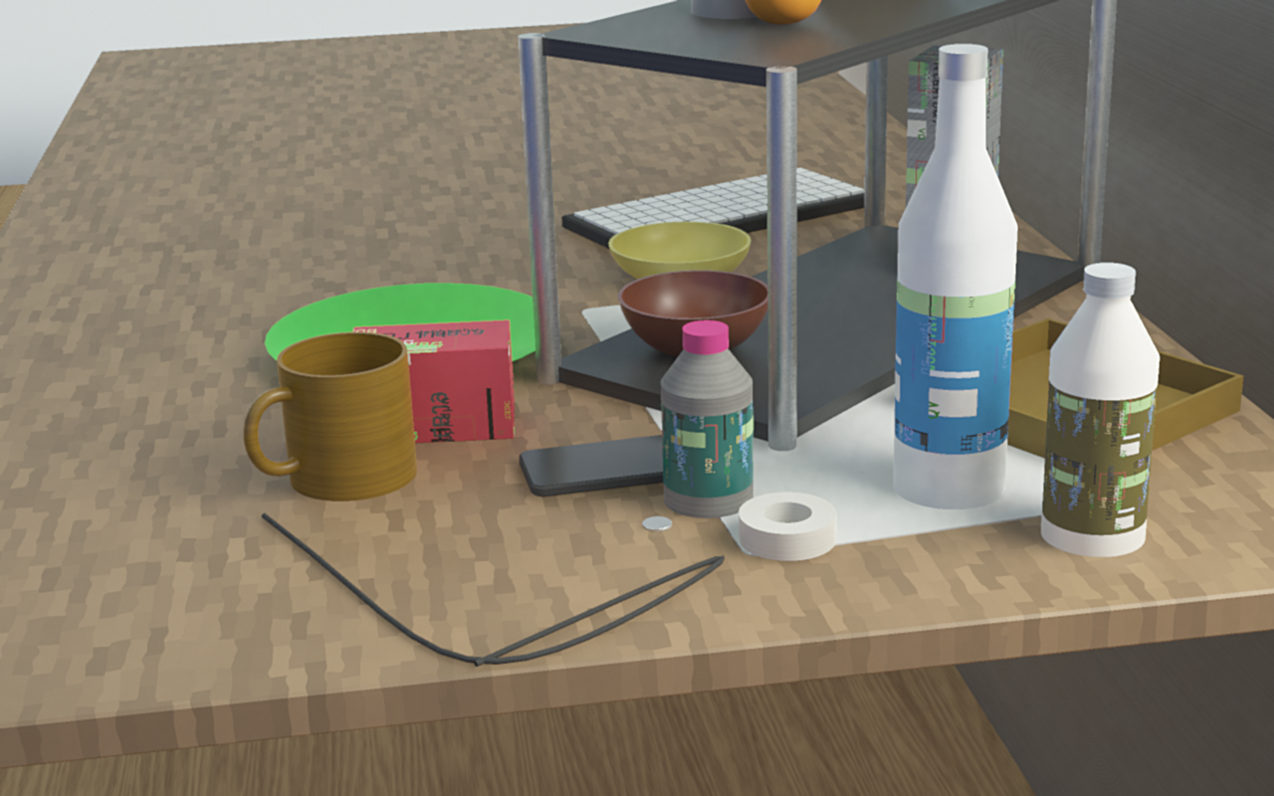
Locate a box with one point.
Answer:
(458,379)

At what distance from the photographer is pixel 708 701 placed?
110.43 inches

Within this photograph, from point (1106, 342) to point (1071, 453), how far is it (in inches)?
2.93

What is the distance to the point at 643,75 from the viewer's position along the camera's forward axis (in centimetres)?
256.4

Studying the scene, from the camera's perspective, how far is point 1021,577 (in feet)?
3.795

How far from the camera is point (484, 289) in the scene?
1655 mm

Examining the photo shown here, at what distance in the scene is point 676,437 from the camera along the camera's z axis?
1.234 metres

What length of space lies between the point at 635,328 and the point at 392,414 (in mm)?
261

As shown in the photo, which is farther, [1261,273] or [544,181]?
[1261,273]

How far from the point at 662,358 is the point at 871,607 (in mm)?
416

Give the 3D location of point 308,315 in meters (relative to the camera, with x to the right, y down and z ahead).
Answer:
(-0.283, -0.071, 1.609)

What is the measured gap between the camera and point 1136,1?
6.567ft

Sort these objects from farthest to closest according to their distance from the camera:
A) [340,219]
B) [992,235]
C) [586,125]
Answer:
[586,125]
[340,219]
[992,235]

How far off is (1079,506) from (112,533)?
636 mm

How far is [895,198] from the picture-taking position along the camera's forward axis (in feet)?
6.414

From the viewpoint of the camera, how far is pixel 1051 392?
1.168 meters

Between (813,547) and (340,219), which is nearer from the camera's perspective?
(813,547)

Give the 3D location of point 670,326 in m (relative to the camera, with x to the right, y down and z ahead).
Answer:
(0.026, -0.055, 1.447)
